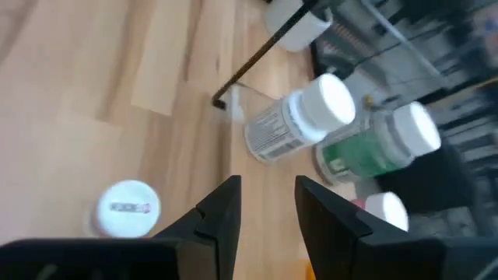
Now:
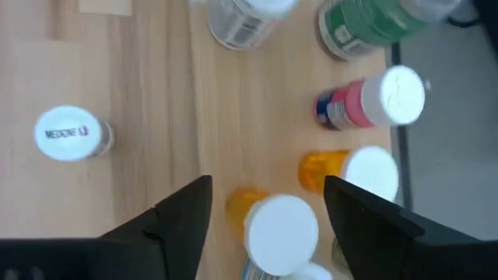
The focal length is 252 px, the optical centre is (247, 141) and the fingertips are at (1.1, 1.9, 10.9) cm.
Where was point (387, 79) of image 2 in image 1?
[385, 199]
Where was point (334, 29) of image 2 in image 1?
[331, 160]
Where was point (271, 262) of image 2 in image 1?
out of view
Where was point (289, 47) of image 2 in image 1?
[296, 168]
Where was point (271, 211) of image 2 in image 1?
out of view
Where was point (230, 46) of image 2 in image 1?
[261, 159]
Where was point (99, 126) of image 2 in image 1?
[159, 206]
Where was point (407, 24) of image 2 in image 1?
[386, 165]
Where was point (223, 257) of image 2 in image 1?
out of view
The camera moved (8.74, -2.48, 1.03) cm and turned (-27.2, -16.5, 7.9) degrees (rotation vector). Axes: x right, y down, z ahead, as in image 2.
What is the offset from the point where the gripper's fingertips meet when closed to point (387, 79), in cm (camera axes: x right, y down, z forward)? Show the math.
In image 1: (385, 199)
Lens distortion: small
Without the rotation = (385, 199) rotated by (27.2, 16.5, -7.9) degrees = (507, 44)
Parallax in x = 507 - 387 = 120 px
Pixels from centre = 507 - 247 = 260 px
Depth = (focal length × move right - pixels from centre × move ahead) / parallax = (252 × 8.74 - 260 × 1.03) / 120 = (2202.48 - 267.8) / 120 = 1934.68 / 120 = 16.1 cm
Right of the camera ≈ 9.1 cm
Down from the camera ≈ -4.0 cm
Offset = (right, down, depth) - fingertips = (9.1, -4.0, 16.1) - (1.1, 1.9, 10.9) = (8.0, -5.9, 5.2) cm
Would closing now pinch that exact spot? no
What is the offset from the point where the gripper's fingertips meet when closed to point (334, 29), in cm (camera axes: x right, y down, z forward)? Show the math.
In image 1: (331, 160)
Lens distortion: small
Without the rotation = (331, 160) rotated by (27.2, 16.5, -7.9) degrees = (432, 4)
Parallax in x = 432 - 334 = 98 px
Pixels from centre = 432 - 247 = 185 px
Depth = (focal length × move right - pixels from centre × move ahead) / parallax = (252 × 8.74 - 185 × 1.03) / 98 = (2202.48 - 190.55) / 98 = 2011.93 / 98 = 20.5 cm
Right of the camera ≈ 7.2 cm
Down from the camera ≈ -9.2 cm
Offset = (right, down, depth) - fingertips = (7.2, -9.2, 20.5) - (1.1, 1.9, 10.9) = (6.1, -11.1, 9.6) cm
Would closing now pinch that exact spot? no
